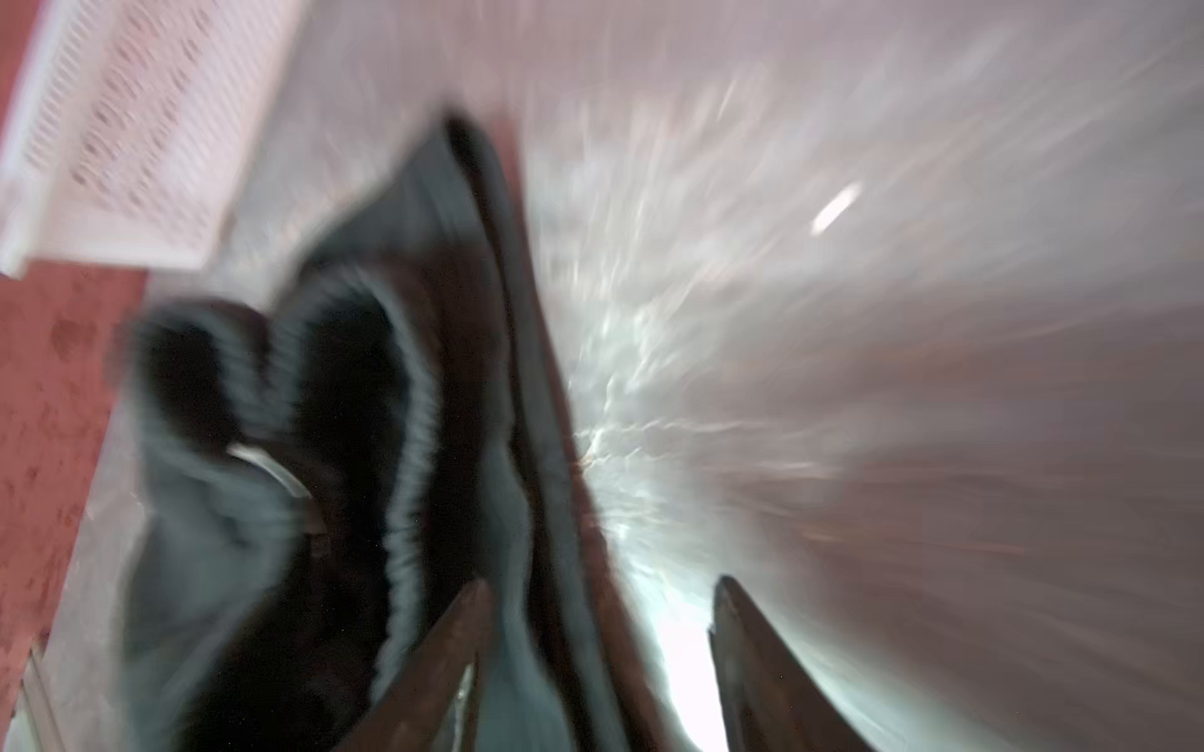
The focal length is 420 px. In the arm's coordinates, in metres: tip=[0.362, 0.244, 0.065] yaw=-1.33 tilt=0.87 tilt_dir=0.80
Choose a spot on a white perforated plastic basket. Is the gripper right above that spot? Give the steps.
White perforated plastic basket: at (148, 82)
Where the gripper would land: (675, 563)
Error right in the image ≈ -0.322 m
Error up in the image ≈ 0.266 m
Image right, in the arm's axes = (cos(yaw), sin(yaw)) = (cos(-1.33), sin(-1.33)) = (0.238, -0.971)
Image up, in the arm's axes = (-sin(yaw), cos(yaw)) = (0.971, 0.238)
Move = error right × image right + error up × image up = -0.322 × (0.238, -0.971) + 0.266 × (0.971, 0.238) = (0.182, 0.376) m
Goal = tip + move = (0.362, 0.244) + (0.182, 0.376) = (0.544, 0.620) m
Distance to move = √(0.182² + 0.376²) = 0.418 m
Lined up (within 0.02 m)? 0.418 ≥ 0.02, so no
